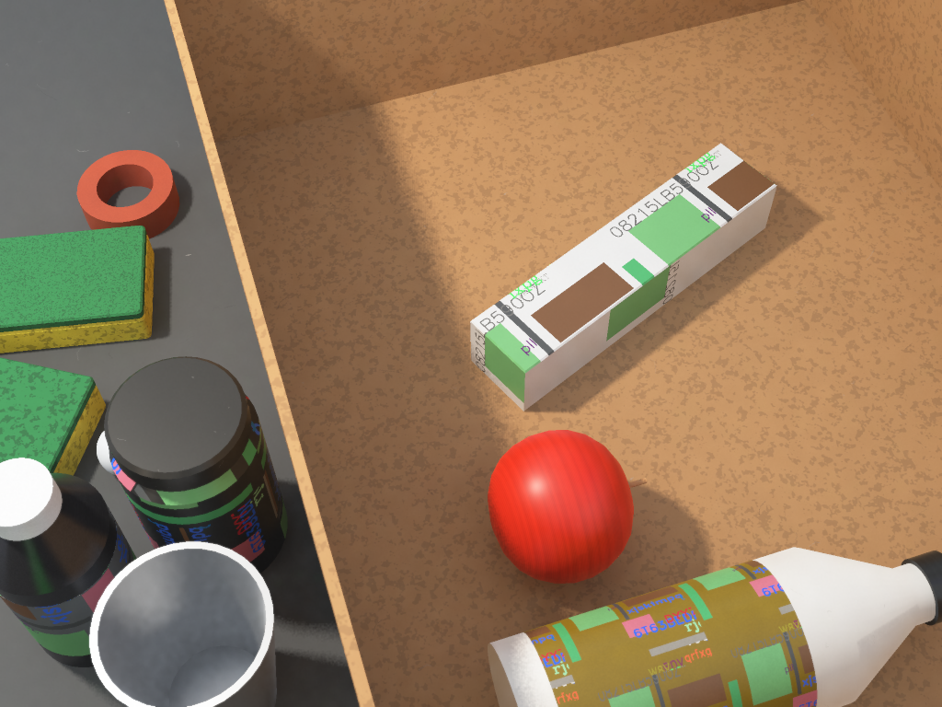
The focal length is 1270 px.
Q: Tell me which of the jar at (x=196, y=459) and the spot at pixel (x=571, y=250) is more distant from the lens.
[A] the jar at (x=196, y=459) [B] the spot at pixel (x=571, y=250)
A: [B] the spot at pixel (x=571, y=250)
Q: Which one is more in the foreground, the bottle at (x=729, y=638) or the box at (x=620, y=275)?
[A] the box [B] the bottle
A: [B] the bottle
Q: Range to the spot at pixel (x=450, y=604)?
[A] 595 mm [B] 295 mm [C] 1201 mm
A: [A] 595 mm
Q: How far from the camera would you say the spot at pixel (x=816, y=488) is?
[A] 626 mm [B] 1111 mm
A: [A] 626 mm
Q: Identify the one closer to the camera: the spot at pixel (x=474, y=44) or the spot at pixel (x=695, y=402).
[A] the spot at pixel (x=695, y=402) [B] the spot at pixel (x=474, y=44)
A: [A] the spot at pixel (x=695, y=402)
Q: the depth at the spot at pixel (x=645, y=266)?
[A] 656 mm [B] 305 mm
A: [A] 656 mm
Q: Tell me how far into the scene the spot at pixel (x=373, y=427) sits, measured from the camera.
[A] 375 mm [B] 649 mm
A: [B] 649 mm
